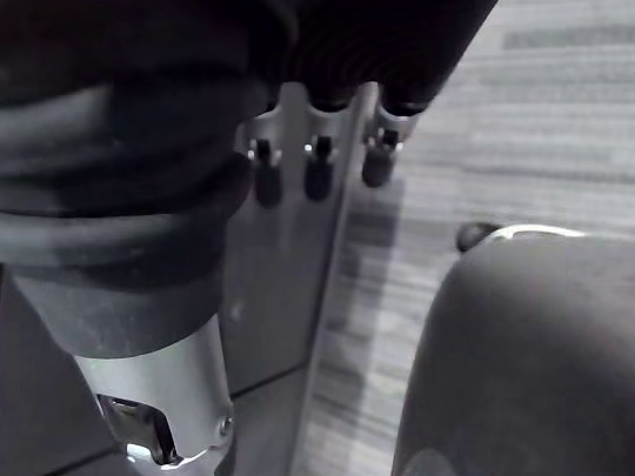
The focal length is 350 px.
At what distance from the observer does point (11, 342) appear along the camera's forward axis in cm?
18.6

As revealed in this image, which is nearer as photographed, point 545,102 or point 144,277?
point 144,277

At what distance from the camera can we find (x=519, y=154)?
1.819 feet

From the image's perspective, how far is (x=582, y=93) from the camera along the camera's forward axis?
0.51 m

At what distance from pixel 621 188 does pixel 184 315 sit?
2.044ft

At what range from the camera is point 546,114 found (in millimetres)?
537

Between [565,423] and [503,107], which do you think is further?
[503,107]

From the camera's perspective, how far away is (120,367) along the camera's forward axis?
0.07 meters

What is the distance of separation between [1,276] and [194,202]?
7.10 inches

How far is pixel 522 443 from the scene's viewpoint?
4.15 inches

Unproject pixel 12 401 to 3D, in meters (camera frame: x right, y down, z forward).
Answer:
(-0.160, 0.086, 0.189)

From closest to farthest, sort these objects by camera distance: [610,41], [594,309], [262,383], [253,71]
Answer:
[253,71]
[594,309]
[262,383]
[610,41]

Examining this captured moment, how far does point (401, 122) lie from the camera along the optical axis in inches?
5.06

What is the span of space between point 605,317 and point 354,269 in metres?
0.61

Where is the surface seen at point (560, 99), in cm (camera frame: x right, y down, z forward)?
(37.0, -21.2, 52.8)

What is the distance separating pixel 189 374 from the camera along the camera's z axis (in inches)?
3.16

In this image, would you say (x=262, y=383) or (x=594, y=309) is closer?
(x=594, y=309)

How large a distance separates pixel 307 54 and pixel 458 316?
84 millimetres

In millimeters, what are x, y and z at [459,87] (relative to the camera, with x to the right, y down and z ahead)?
(247, -263, 612)

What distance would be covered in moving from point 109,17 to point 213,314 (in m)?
0.06

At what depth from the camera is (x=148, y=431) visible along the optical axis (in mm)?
84

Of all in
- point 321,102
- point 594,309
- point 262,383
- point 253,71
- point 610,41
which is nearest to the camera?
point 253,71

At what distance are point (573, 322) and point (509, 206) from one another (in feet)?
1.77
